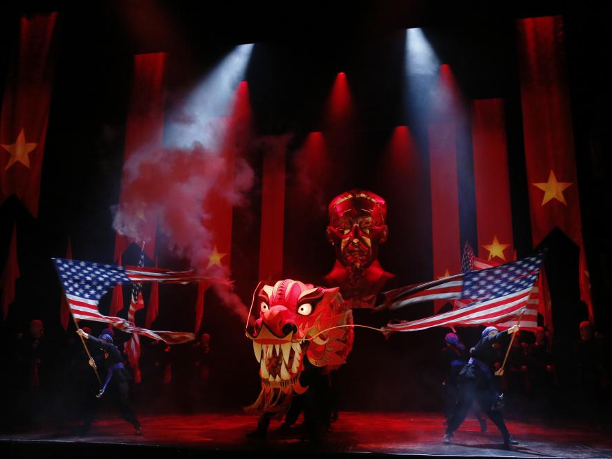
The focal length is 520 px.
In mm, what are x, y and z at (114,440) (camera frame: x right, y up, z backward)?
(-2426, -2673, -6565)

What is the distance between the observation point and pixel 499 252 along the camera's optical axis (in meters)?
9.54

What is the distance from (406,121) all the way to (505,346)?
4.77m

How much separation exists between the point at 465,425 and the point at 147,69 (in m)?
8.64

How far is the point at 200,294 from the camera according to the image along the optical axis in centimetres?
1036

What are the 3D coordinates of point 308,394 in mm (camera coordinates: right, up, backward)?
(32, -2164, -6832)

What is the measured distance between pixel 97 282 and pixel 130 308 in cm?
200

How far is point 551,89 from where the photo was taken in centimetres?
912

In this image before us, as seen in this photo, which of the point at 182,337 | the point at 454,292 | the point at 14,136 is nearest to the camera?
the point at 454,292

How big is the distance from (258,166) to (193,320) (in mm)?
3440

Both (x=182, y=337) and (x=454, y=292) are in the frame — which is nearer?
(x=454, y=292)

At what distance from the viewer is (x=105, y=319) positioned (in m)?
6.92

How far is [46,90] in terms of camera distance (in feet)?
31.5

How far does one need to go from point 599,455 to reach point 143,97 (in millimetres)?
9285

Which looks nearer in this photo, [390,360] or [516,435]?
[516,435]

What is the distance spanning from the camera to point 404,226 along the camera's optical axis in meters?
10.6

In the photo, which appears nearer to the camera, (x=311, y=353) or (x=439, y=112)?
(x=311, y=353)

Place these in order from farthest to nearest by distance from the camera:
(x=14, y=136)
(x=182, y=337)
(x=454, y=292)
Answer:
1. (x=14, y=136)
2. (x=182, y=337)
3. (x=454, y=292)

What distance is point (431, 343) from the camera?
10.00 metres

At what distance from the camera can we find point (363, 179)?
10.9m

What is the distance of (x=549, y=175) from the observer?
8967 millimetres

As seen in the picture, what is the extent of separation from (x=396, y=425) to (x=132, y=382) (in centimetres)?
503

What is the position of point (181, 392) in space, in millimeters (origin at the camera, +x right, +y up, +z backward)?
(-2400, -3134, -10011)
